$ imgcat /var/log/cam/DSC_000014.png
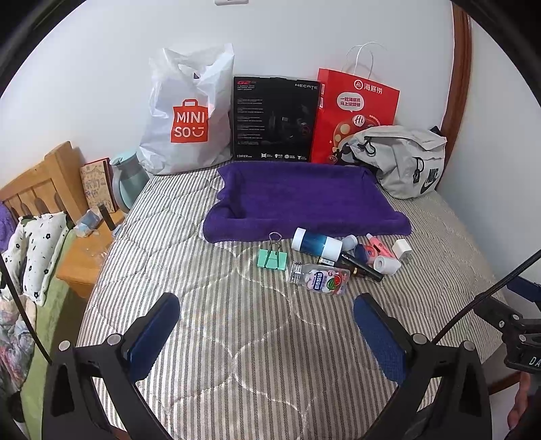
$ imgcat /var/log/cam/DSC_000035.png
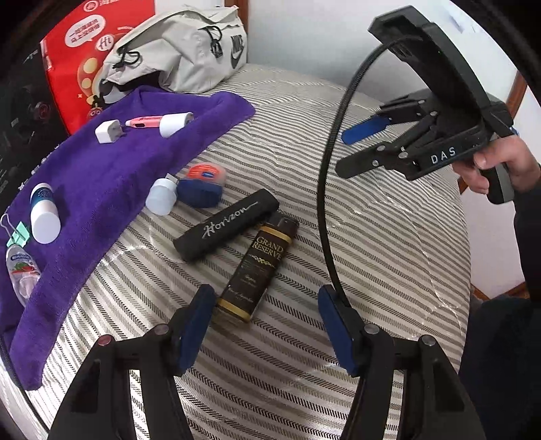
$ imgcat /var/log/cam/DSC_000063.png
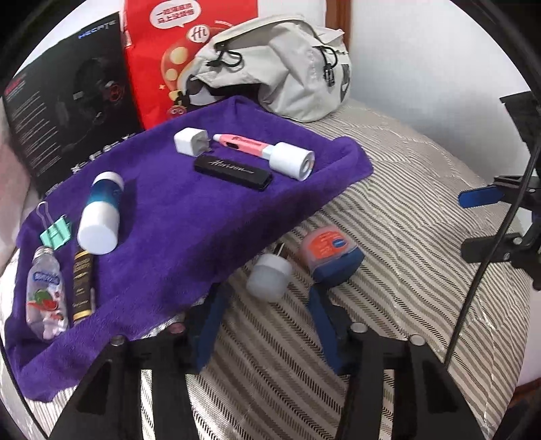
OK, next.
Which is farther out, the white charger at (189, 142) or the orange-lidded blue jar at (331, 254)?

The white charger

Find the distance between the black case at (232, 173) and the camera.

Roughly 17.7 centimetres

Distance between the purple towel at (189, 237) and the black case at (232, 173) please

Roughly 7.0 centimetres

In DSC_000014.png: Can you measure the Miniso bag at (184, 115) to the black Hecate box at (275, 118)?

Roughly 21.8 centimetres

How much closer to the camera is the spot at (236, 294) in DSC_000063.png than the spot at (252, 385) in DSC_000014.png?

6.3 centimetres

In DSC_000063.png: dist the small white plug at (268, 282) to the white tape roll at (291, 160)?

Roughly 10.4 centimetres

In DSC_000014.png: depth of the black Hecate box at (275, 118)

Roughly 45.8 centimetres

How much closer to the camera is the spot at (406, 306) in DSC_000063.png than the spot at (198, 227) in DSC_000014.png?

24.7 centimetres

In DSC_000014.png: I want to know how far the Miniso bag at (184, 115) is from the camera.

Roughly 37.5 centimetres

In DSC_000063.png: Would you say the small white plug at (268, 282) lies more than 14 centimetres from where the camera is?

No

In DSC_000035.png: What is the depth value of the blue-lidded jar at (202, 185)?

Roughly 14.4 centimetres

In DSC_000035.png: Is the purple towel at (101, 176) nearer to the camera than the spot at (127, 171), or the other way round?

The spot at (127, 171)

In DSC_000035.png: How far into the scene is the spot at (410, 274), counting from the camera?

Roughly 13.5 centimetres

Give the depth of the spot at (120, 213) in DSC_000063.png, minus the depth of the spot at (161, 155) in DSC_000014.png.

-27.2 centimetres

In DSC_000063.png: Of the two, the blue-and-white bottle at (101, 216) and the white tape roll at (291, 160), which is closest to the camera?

The blue-and-white bottle

